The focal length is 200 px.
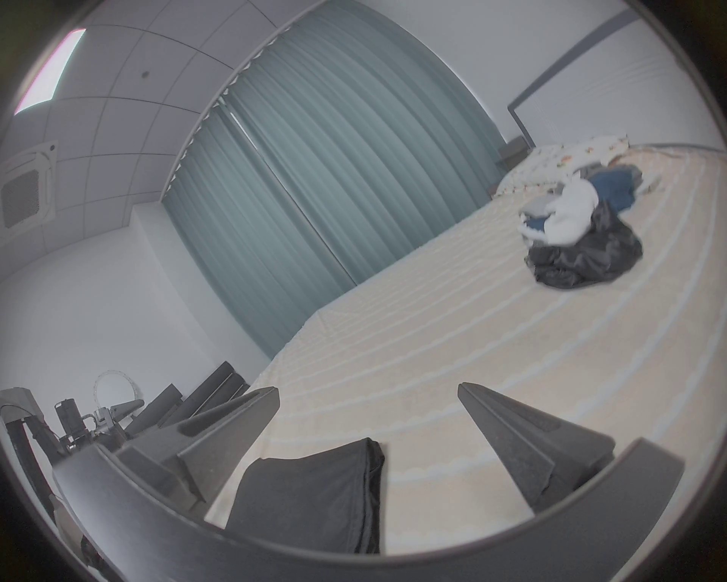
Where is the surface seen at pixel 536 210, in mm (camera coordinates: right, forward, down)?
(419, 355, -196)

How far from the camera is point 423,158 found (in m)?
1.263

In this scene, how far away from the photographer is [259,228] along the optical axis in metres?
1.718

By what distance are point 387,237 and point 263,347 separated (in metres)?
2.050

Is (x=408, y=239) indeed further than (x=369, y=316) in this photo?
Yes

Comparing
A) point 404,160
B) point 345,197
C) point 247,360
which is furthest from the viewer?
point 247,360

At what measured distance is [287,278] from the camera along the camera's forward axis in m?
1.867

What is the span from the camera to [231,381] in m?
1.845

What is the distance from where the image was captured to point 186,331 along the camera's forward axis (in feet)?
5.753

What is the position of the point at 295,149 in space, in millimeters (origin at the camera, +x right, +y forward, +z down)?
(-567, 1380, -1190)

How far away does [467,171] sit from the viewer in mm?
1237

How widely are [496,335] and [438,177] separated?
4.677 feet

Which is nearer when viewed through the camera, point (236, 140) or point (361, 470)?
point (361, 470)

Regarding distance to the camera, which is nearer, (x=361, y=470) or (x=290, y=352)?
(x=361, y=470)

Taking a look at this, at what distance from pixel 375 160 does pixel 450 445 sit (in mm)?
1645

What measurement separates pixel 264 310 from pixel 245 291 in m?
0.314

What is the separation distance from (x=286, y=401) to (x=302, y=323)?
158.4 centimetres

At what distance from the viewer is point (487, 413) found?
0.063 m

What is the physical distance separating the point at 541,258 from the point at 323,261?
5.326ft

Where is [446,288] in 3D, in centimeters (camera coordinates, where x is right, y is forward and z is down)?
(23.2, 52.4, -0.8)

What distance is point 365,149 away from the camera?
1.305 metres

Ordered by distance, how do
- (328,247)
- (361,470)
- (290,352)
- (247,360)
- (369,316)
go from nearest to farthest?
1. (361,470)
2. (369,316)
3. (290,352)
4. (328,247)
5. (247,360)

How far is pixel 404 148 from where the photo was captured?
1.258m
